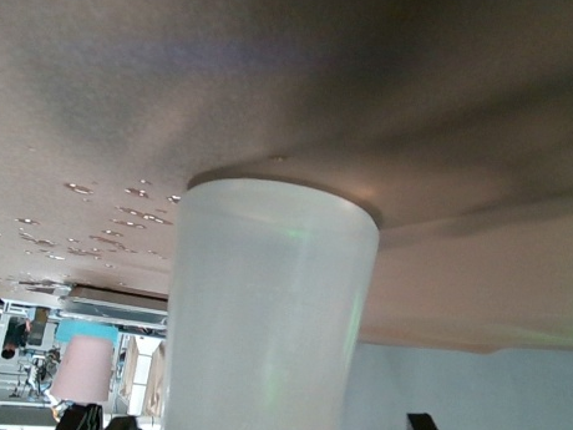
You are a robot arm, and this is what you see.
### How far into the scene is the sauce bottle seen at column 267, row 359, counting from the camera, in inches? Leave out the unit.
5

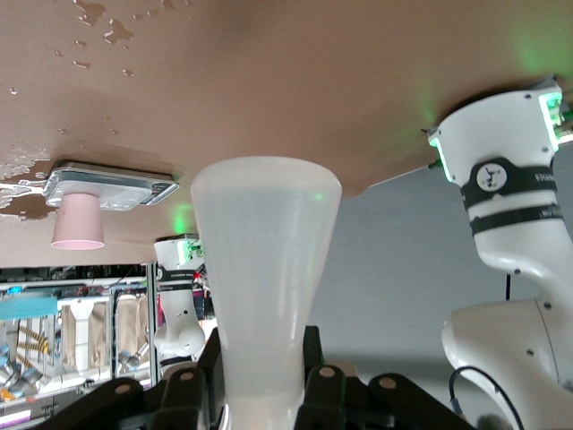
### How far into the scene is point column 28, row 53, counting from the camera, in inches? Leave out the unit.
13

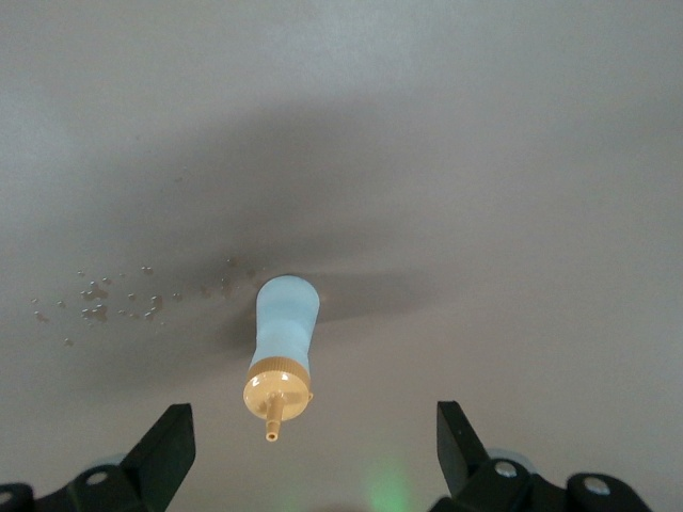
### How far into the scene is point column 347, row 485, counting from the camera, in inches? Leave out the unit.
24

